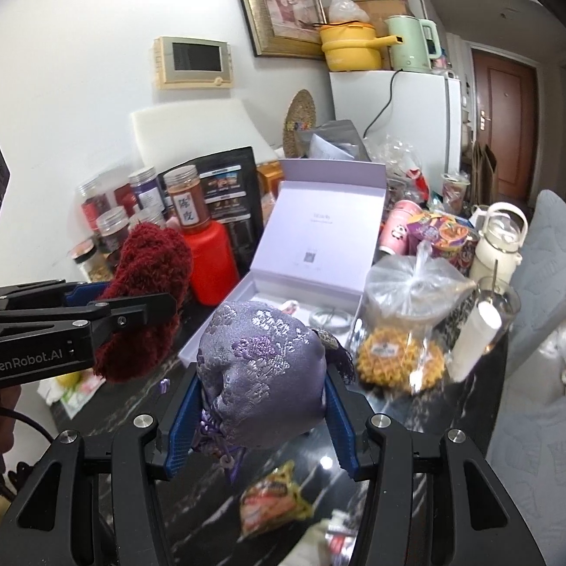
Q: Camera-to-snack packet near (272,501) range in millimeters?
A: 226 mm
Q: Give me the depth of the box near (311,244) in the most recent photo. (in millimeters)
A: 476 mm
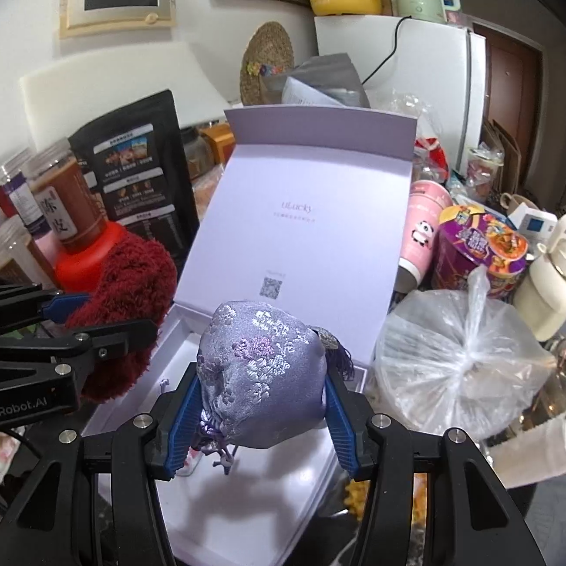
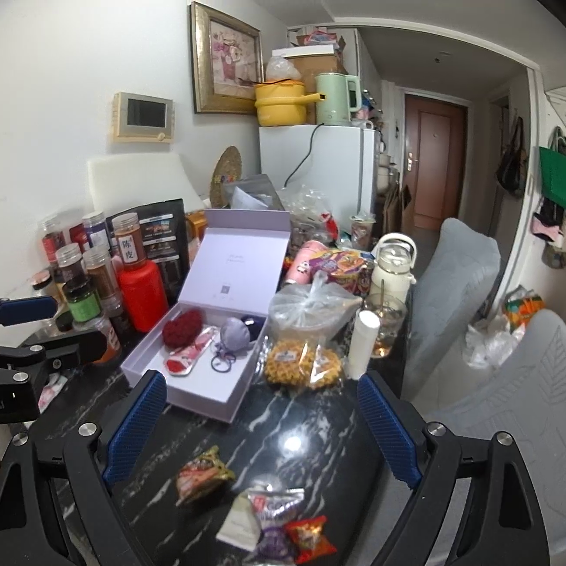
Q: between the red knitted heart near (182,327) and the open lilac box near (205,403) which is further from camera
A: the red knitted heart
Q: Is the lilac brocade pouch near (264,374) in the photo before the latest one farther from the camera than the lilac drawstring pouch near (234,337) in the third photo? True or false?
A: false
